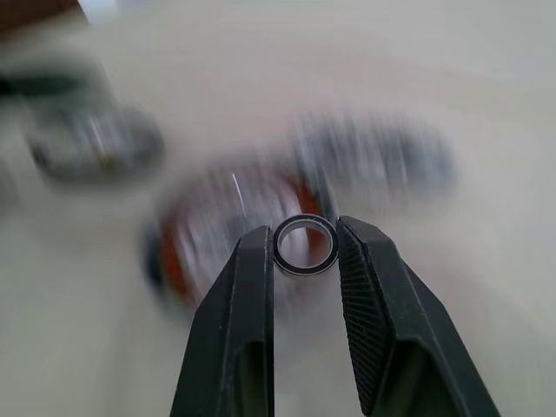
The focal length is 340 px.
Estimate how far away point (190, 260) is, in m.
0.135
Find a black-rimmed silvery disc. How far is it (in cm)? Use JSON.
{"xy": [292, 269], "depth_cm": 9.5}
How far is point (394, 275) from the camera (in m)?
0.066
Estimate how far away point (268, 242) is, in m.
0.083
